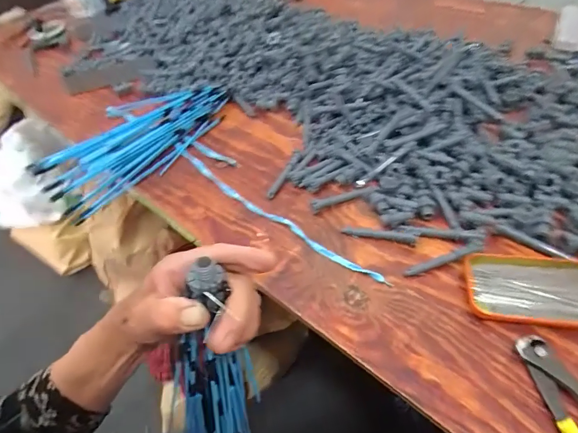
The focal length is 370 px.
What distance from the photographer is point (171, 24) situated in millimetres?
948

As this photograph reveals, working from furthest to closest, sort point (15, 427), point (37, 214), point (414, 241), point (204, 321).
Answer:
point (37, 214) > point (414, 241) > point (15, 427) > point (204, 321)

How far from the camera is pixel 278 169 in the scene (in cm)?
59.4

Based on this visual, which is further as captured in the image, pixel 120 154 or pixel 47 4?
pixel 47 4

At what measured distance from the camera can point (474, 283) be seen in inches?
16.66

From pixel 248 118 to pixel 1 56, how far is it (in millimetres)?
894

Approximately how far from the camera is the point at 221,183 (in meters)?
0.571

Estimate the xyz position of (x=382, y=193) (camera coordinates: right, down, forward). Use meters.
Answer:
(0.126, -0.030, 0.506)

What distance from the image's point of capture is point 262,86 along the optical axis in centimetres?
71.7

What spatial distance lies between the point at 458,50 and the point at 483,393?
0.584 metres

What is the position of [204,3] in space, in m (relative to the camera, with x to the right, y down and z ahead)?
(-0.204, -0.510, 0.900)

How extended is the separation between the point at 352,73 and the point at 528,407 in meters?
0.544

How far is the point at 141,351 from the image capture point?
1.084 feet

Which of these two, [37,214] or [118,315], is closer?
[118,315]

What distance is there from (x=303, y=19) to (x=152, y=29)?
1.395ft

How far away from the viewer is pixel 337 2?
40.43 inches

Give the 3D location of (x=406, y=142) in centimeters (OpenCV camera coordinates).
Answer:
(16.8, -10.5, 53.8)

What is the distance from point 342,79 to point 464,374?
0.497 metres

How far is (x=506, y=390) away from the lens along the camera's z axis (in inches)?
13.89

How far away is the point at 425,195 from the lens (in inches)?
19.78

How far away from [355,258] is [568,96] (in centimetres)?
46.9

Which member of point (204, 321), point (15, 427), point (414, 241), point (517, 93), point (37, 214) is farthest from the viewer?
point (37, 214)

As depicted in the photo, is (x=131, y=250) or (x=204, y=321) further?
(x=131, y=250)
